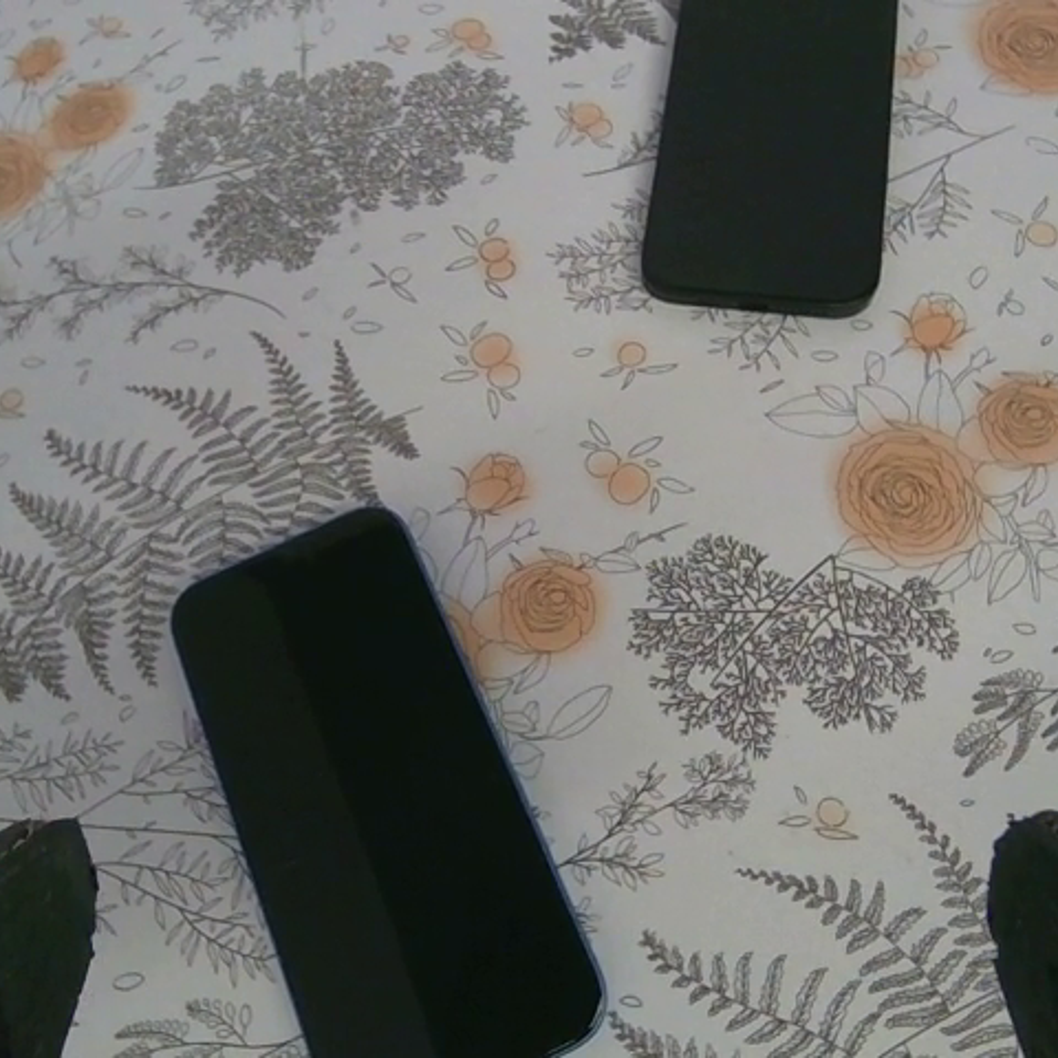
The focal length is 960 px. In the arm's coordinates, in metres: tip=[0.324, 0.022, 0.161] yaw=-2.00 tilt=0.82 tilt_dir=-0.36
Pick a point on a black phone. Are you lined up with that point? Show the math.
Black phone: at (772, 144)
Going straight down, the gripper lands at: (592, 891)
Gap right in the picture ≈ 0.066 m
Gap up in the picture ≈ 0.221 m
Picture right, in the arm's axes = (cos(yaw), sin(yaw)) = (cos(-2.00), sin(-2.00)) = (-0.416, -0.909)
Picture up, in the arm's axes = (-sin(yaw), cos(yaw)) = (0.909, -0.416)
Move = gap right · picture right + gap up · picture up = 0.066 · (-0.416, -0.909) + 0.221 · (0.909, -0.416) = (0.173, -0.152) m
Goal = tip + move = (0.324, 0.022) + (0.173, -0.152) = (0.497, -0.130) m
Length of the move = √(0.173² + (-0.152)²) = 0.230 m
Lined up (within 0.02 m)? 0.230 ≥ 0.02, so no
